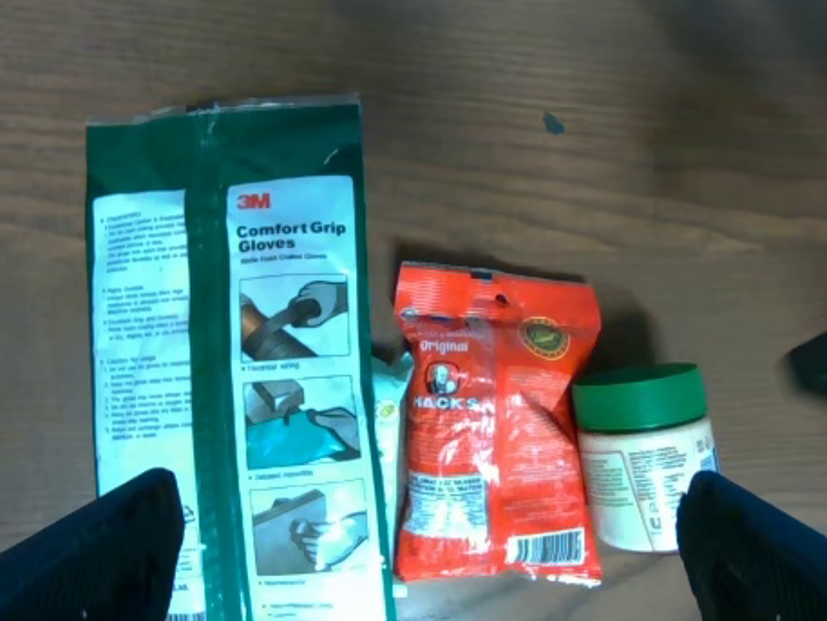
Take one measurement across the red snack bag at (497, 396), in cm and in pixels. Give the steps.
True size: about 15.2 cm
Edge pixels: (497, 274), (497, 571)
Size in the image = 571 - 274 = 297 px
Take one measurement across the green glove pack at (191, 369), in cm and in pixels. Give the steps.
True size: about 12.9 cm
Edge pixels: (95, 377), (367, 357)
Size in the image = sqrt((367 - 95)^2 + (377 - 357)^2) = 273 px
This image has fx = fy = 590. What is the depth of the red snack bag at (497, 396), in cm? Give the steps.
Distance from the camera = focal length * true size / size in the image = 590 * 15.2 / 297 = 30.2 cm
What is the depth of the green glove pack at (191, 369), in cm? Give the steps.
Distance from the camera = focal length * true size / size in the image = 590 * 12.9 / 273 = 27.9 cm
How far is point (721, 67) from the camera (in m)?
0.380
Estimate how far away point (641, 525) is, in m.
0.278
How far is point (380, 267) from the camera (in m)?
0.322
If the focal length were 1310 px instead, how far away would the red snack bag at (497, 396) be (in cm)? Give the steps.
Distance from the camera = focal length * true size / size in the image = 1310 * 15.2 / 297 = 67.0 cm
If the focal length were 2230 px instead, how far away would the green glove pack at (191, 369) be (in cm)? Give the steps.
Distance from the camera = focal length * true size / size in the image = 2230 * 12.9 / 273 = 105.4 cm
